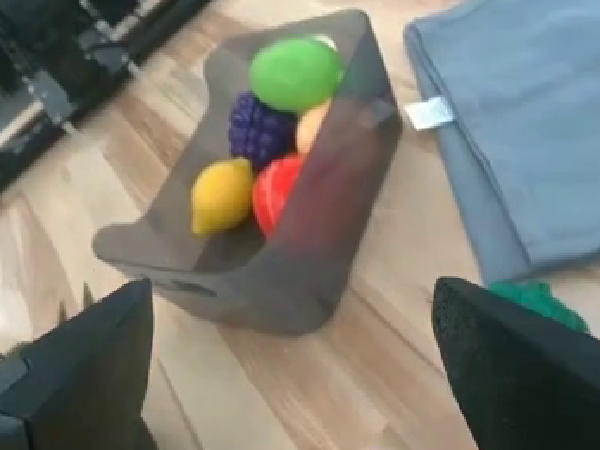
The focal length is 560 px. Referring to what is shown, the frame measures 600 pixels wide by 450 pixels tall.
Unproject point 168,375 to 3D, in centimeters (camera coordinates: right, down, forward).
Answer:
(-8.6, 9.7, 35.8)

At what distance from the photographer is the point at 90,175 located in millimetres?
569

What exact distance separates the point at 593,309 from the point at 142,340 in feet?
0.764

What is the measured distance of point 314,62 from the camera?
1.164ft

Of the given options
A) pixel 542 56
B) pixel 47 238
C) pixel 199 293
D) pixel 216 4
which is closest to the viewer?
pixel 199 293

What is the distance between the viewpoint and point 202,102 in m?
0.544

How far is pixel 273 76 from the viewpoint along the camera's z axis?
1.203ft

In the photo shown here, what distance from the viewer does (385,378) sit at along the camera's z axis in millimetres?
289

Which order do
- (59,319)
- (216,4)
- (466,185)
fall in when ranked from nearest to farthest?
(466,185)
(59,319)
(216,4)

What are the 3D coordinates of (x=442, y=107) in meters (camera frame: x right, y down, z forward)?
(0.091, -0.076, 0.370)

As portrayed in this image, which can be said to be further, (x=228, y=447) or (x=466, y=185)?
(x=466, y=185)

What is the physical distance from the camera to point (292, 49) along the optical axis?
364 millimetres

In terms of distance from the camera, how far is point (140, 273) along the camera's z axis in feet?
1.016

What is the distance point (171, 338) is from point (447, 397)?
0.188 m

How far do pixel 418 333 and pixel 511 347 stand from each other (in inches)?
8.52

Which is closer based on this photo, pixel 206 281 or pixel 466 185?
pixel 206 281

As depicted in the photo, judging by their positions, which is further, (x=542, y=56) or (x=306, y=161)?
(x=542, y=56)

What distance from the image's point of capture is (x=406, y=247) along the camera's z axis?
1.082 ft

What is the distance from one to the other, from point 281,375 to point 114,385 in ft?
0.804

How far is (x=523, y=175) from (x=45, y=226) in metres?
0.451

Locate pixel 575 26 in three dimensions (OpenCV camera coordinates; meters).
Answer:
(0.166, -0.121, 0.352)

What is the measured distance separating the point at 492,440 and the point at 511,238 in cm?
22.0

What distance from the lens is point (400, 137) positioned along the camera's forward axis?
38.3 cm
